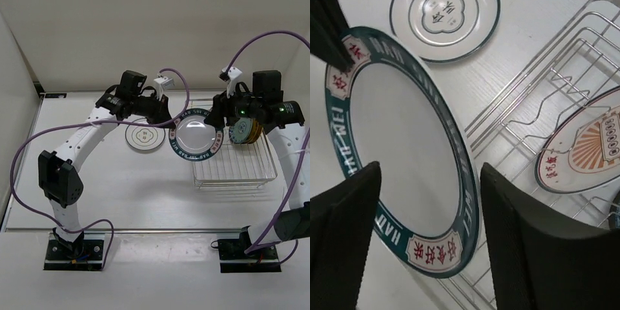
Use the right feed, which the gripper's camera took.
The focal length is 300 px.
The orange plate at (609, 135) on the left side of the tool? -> No
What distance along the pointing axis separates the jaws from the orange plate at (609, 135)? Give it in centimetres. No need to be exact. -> Around 13 cm forward.
